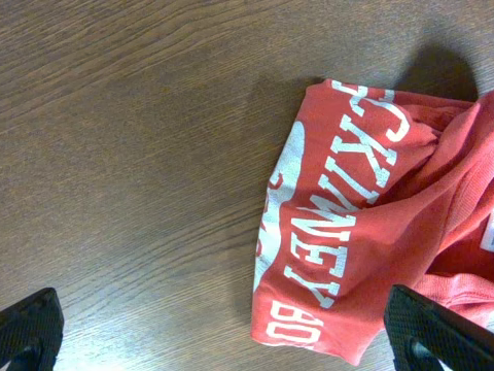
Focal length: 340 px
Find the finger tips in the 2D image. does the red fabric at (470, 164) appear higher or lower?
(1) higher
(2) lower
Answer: 1
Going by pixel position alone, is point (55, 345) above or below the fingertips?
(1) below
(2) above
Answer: 1
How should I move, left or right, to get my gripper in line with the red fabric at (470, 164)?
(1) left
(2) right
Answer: 2
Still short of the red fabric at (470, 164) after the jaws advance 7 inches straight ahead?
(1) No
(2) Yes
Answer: 1
